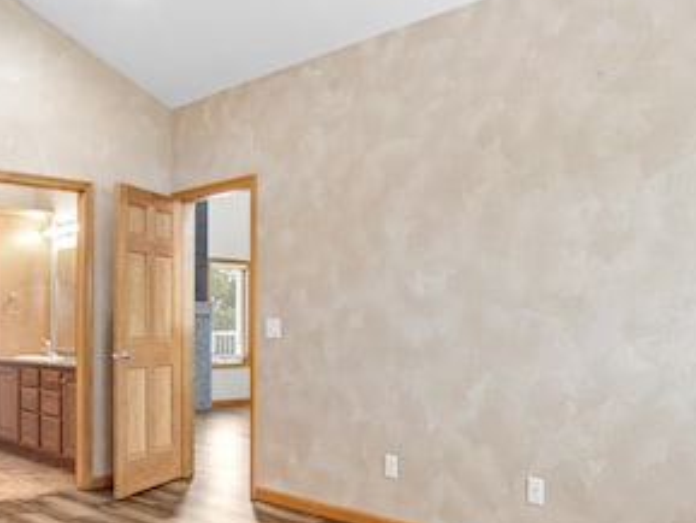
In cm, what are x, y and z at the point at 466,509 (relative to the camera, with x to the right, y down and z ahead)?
(57, 124, 384)

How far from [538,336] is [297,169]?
6.16 feet

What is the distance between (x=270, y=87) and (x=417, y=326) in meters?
1.90

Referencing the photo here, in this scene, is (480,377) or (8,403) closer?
(480,377)

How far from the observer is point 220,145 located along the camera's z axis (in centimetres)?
531

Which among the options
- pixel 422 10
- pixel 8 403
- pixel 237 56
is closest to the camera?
pixel 422 10

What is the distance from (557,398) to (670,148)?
1152mm

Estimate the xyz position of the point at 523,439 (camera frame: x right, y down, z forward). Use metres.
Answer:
(0.81, 0.84, 3.68)

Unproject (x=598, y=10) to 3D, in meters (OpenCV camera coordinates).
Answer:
(1.06, -1.07, 3.60)

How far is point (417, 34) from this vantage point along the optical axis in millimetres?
4261

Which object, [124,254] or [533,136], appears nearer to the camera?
[533,136]

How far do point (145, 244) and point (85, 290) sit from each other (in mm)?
523

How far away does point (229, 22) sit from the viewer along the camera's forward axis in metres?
4.63

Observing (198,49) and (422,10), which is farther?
(198,49)

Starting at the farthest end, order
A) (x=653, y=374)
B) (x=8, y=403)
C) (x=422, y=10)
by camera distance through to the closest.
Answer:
(x=8, y=403) → (x=422, y=10) → (x=653, y=374)

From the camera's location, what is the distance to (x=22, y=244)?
6.75 metres

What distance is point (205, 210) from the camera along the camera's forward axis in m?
9.29

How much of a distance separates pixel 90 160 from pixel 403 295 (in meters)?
2.42

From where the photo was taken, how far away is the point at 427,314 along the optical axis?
4095mm

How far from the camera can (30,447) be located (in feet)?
19.6

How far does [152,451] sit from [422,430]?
2000mm

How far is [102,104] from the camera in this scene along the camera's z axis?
5.24 m

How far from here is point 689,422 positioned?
127 inches
